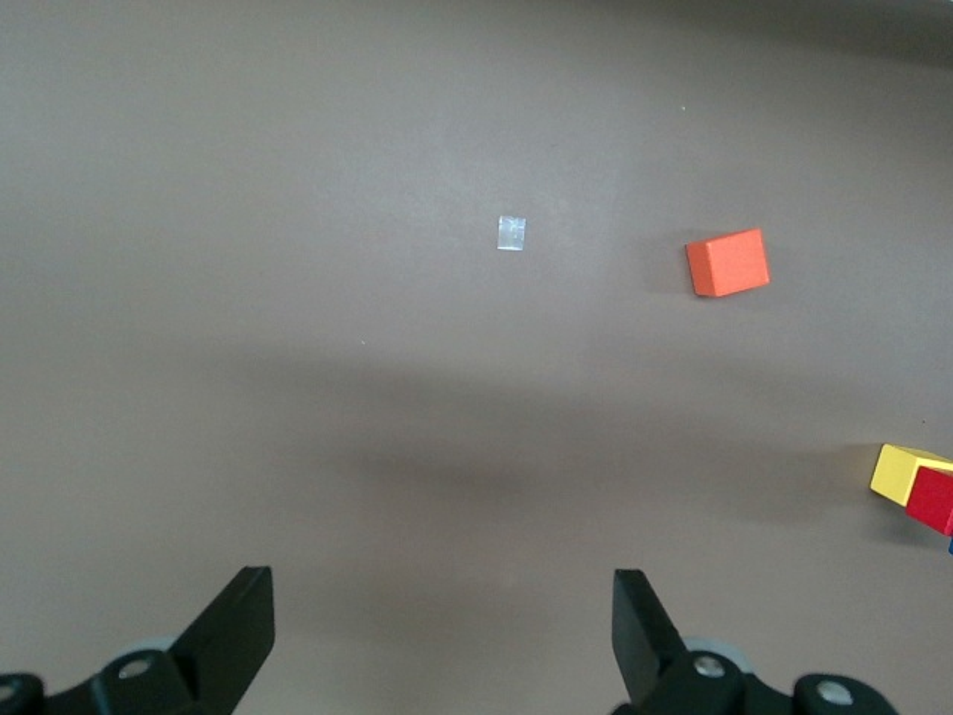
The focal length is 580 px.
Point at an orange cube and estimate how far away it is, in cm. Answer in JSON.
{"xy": [730, 264], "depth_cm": 49.8}
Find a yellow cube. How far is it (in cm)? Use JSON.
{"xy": [898, 462], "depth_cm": 55.5}
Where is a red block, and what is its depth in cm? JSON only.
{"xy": [931, 498], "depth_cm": 51.2}
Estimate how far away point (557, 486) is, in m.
0.578
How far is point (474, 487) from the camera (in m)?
0.576
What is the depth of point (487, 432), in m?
0.567
